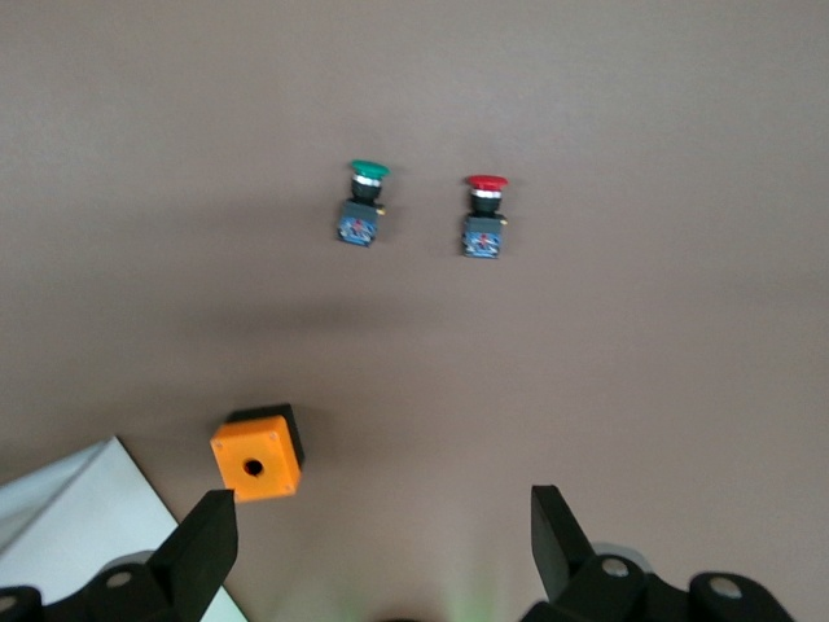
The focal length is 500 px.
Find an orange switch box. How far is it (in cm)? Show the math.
Pixel: (257, 447)
Opposite edges: (252, 410), (264, 497)
Size in the image = sqrt((264 - 252)^2 + (497 - 410)^2) = 88 px
Real size ≈ 9.8 cm
Depth = focal length * real size / size in the image = 500 * 9.8 / 88 = 55.7 cm
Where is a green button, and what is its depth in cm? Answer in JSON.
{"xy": [369, 169], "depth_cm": 47.2}
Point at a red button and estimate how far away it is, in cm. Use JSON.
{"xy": [482, 182], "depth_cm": 47.8}
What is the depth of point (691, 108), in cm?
47.9
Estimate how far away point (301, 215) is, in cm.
51.0
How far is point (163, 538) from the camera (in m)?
0.586
